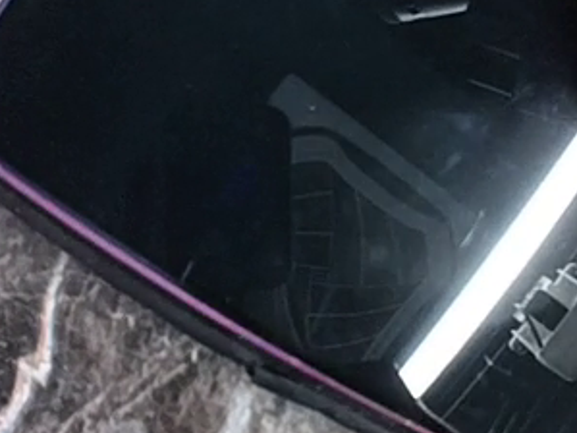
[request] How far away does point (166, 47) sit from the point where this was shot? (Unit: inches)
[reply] Roughly 3.3 in.
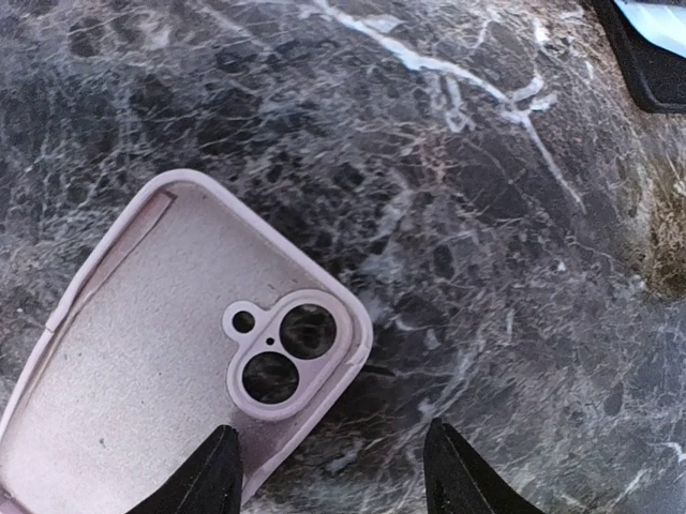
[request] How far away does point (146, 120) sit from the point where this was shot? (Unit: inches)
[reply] Roughly 3.8 in.
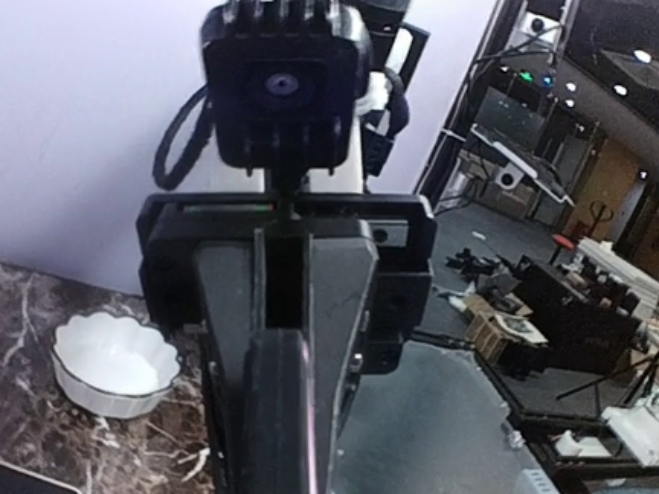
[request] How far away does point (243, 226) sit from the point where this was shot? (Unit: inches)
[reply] Roughly 6.4 in.
